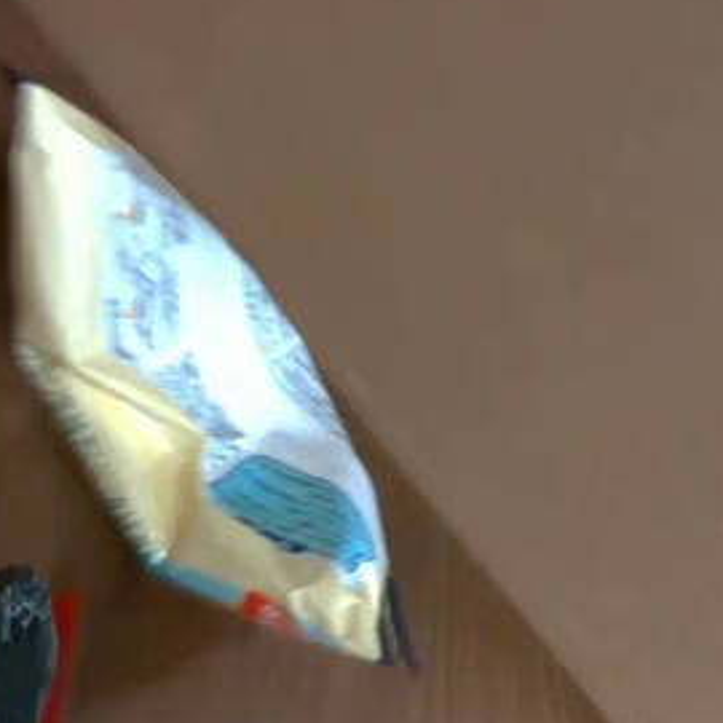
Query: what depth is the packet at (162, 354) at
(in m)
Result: Maybe 0.28 m.
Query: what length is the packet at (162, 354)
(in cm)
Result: Best guess, 18 cm.
